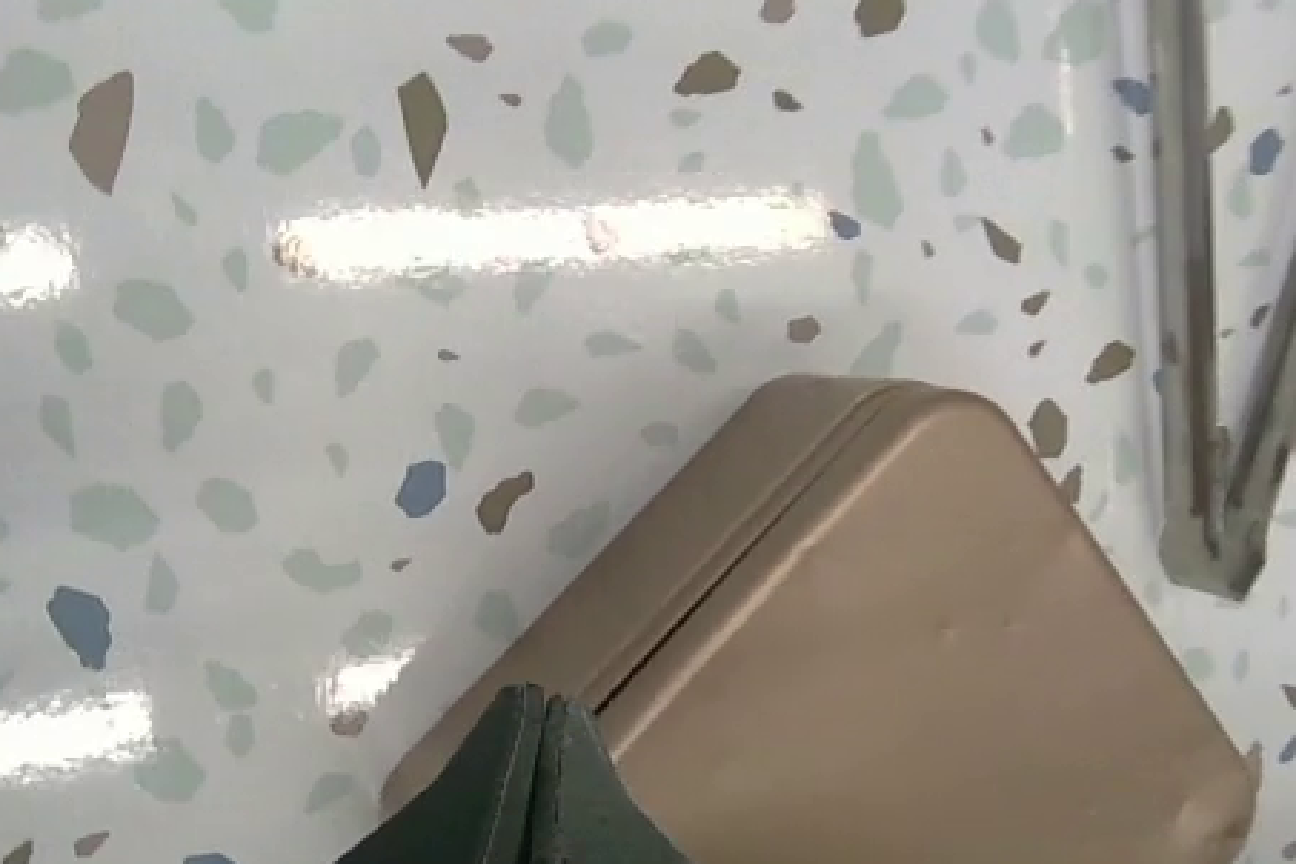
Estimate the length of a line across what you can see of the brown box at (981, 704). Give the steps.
Physical size ≈ 19.8 cm
Edge pixels: (590, 568), (1252, 799)
Apparent size = √((1252 − 590)² + (799 − 568)²) = 701 px
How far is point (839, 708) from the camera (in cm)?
25.5
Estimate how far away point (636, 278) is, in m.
0.300
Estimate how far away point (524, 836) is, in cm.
9.4
